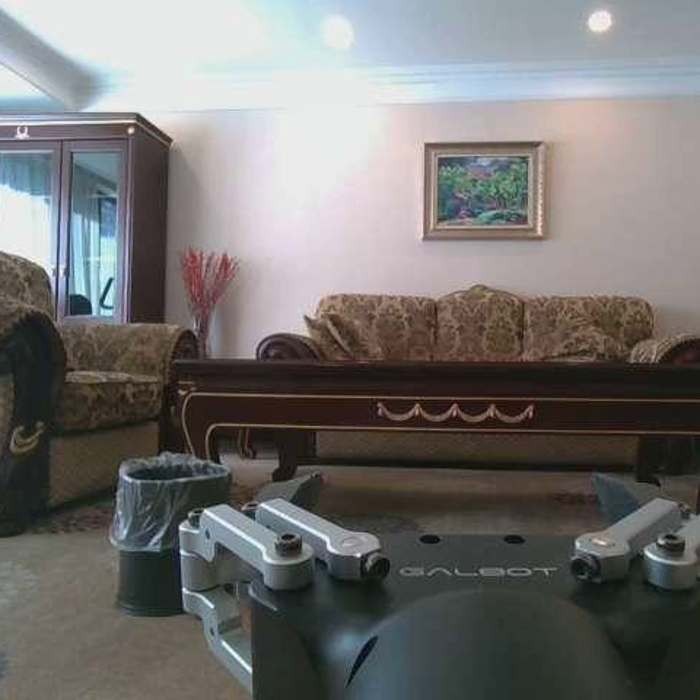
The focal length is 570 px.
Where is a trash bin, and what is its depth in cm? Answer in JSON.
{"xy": [161, 487], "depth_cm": 109.7}
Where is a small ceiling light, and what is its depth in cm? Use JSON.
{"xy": [336, 29], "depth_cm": 342.8}
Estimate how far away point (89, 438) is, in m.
1.921
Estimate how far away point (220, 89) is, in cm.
396.2
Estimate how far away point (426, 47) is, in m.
3.628
